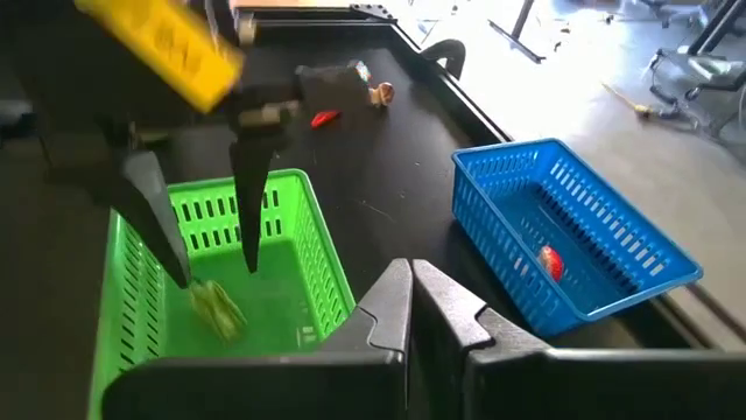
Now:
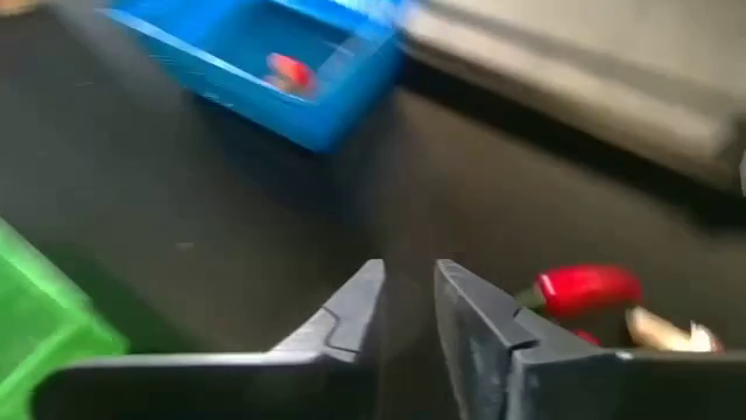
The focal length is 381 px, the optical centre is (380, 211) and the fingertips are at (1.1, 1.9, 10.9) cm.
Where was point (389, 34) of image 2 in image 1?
[653, 295]
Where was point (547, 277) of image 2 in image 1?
out of view
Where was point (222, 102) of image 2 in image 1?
[480, 245]
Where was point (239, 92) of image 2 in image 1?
[507, 253]
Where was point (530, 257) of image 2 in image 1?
out of view
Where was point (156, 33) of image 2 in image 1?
[473, 180]
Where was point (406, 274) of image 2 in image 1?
out of view
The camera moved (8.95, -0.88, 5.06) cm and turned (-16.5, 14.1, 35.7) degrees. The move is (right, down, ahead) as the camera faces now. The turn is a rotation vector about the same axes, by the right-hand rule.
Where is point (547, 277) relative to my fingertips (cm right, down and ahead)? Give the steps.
In image 1: out of view, so can't triangulate
Estimated depth ≈ 18.7 cm
Right of the camera = (x − centre x) × depth ÷ focal length = (547 − 380) × 18.7 ÷ 381 = 8.2 cm
Down from the camera = (y − centre y) × depth ÷ focal length = (277 − 211) × 18.7 ÷ 381 = 3.2 cm
From the fingertips = (right, down, depth) − fingertips = (8.2, 3.2, 18.7) − (1.1, 1.9, 10.9) = (7.1, 1.3, 7.8) cm
Would closing now pinch that exact spot? no
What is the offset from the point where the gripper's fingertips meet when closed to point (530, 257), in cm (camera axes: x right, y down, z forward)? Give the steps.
In image 1: out of view, so can't triangulate
Estimated depth ≈ 20.3 cm
Right of the camera = (x − centre x) × depth ÷ focal length = (530 − 380) × 20.3 ÷ 381 = 8.0 cm
Down from the camera = (y − centre y) × depth ÷ focal length = (257 − 211) × 20.3 ÷ 381 = 2.5 cm
From the fingertips = (right, down, depth) − fingertips = (8.0, 2.5, 20.3) − (1.1, 1.9, 10.9) = (6.9, 0.6, 9.4) cm
Would closing now pinch that exact spot? no
